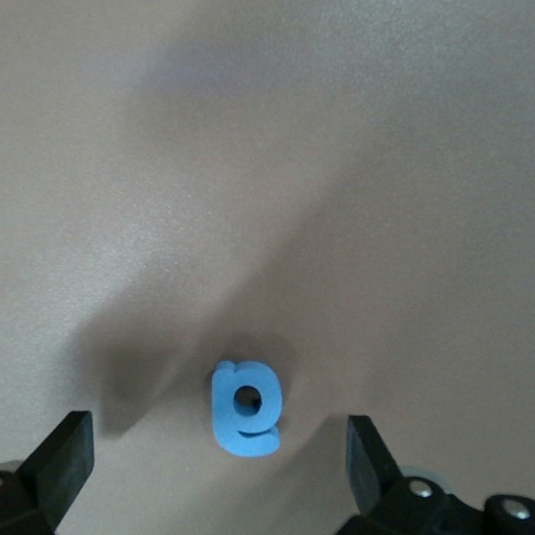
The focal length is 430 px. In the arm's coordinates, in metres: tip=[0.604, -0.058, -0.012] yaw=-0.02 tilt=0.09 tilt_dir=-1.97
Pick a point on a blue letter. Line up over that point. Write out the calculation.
Blue letter: at (245, 429)
Spot straight below the gripper: (220, 435)
Offset right in the picture ≈ 0.010 m
Offset up in the picture ≈ 0.010 m
Picture right, in the arm's axes = (cos(yaw), sin(yaw)) = (cos(-0.02), sin(-0.02)) = (1.000, -0.020)
Picture up, in the arm's axes = (-sin(yaw), cos(yaw)) = (0.020, 1.000)
Move = offset right × picture right + offset up × picture up = 0.010 × (1.000, -0.020) + 0.010 × (0.020, 1.000) = (0.010, 0.010) m
Target = tip + move = (0.604, -0.058) + (0.010, 0.010) = (0.614, -0.048) m
Distance to move = √(0.010² + 0.010²) = 0.014 m
Lined up to begin with (within 0.02 m)? 0.014 < 0.02, so yes
